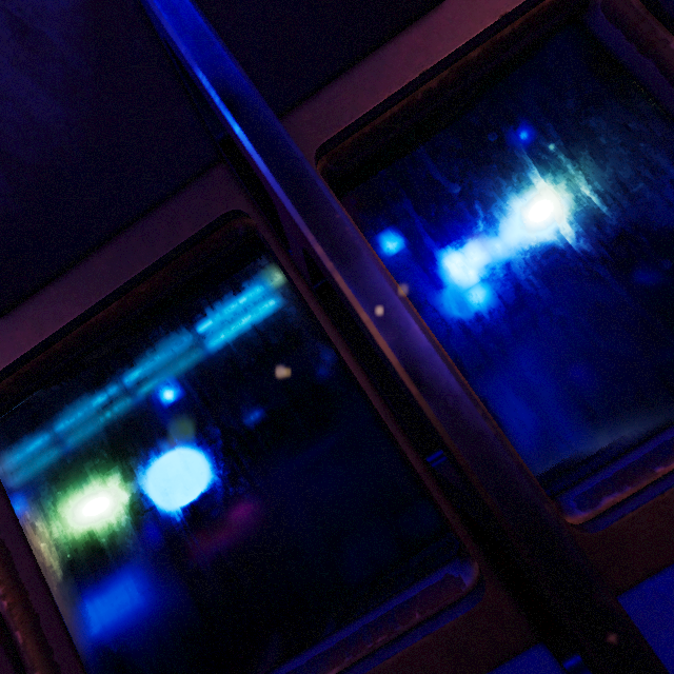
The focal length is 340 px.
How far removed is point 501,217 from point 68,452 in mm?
1546

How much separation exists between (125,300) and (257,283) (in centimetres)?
39

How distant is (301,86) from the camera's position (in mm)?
883

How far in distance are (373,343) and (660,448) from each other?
0.86m

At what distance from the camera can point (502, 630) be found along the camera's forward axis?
29.0 inches

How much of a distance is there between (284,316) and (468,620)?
34.7 inches

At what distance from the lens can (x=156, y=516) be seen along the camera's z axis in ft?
3.41

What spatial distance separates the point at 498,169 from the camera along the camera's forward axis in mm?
1011

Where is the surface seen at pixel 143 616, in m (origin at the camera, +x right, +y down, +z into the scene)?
(-0.58, 0.84, 1.02)

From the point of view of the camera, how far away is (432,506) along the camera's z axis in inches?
37.2

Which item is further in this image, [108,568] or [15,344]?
[108,568]

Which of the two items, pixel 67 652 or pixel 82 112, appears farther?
pixel 67 652

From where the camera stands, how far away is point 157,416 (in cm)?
107

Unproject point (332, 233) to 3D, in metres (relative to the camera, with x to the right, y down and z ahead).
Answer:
(-0.01, -0.14, 0.46)

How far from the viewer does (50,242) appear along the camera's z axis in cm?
88

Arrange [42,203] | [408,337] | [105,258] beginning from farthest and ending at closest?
[105,258]
[42,203]
[408,337]

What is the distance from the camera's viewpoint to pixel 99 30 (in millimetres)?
625

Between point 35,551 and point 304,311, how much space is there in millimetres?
1157

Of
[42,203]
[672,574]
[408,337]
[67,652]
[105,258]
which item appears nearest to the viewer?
[408,337]

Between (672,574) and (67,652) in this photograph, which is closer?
(672,574)

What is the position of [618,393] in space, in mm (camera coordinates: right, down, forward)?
(764, 153, 914)

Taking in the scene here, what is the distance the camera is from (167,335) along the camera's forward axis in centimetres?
109

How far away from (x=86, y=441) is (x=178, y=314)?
0.51m
